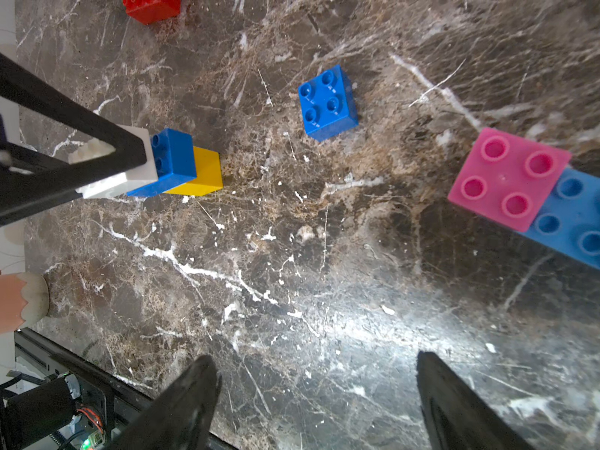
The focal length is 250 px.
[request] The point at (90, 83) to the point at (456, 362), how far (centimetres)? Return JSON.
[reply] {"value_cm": 51.1}
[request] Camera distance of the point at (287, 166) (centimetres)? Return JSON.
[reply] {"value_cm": 20.0}
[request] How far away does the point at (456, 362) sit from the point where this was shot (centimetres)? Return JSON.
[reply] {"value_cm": 14.3}
